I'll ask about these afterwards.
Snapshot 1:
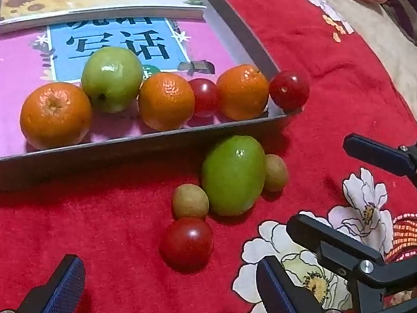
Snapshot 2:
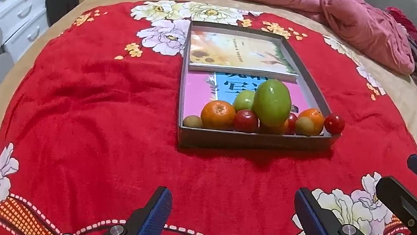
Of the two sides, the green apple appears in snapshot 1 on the left.
